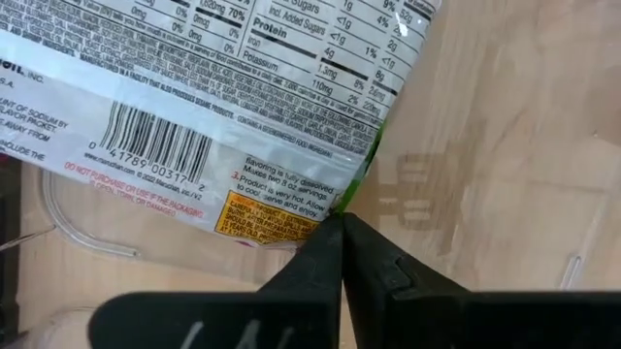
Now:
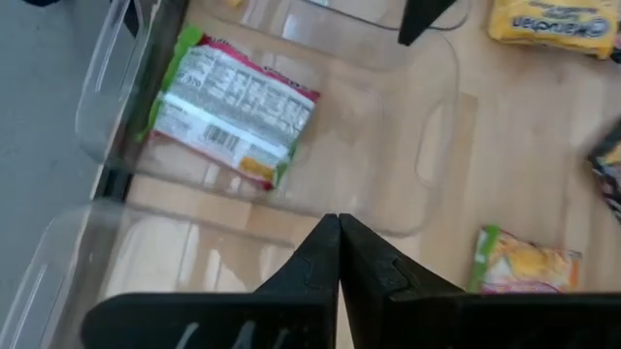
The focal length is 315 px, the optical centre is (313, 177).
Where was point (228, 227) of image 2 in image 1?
hidden
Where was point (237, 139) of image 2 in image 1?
[203, 141]
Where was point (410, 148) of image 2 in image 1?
out of view
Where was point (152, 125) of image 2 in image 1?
out of view
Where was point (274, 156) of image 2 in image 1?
[318, 185]
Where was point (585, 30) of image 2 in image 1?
out of view
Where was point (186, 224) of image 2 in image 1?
hidden
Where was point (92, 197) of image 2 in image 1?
out of view
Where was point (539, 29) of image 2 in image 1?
out of view
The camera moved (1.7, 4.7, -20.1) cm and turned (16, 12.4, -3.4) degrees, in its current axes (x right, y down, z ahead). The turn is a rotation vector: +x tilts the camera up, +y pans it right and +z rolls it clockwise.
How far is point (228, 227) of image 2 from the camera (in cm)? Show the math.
Match in image 1: hidden, so can't triangulate
Depth by eye: about 30.9 cm
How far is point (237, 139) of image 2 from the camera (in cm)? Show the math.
Match in image 1: (203, 141)
Lens distortion: small
Corrected for the turn = (203, 141) rotated by (-16, -12.4, 3.4) degrees = (118, 221)
Shift in x = 118 - 237 = -119 px
Pixels from centre = 118 - 313 = -195 px
Depth = (focal length * move right - pixels from centre * move ahead) / shift = (315 * 1.7 - (-195) * (-20.1)) / (-119) = (535.5 - 3919.5) / (-119) = -3384 / (-119) = 28.4 cm
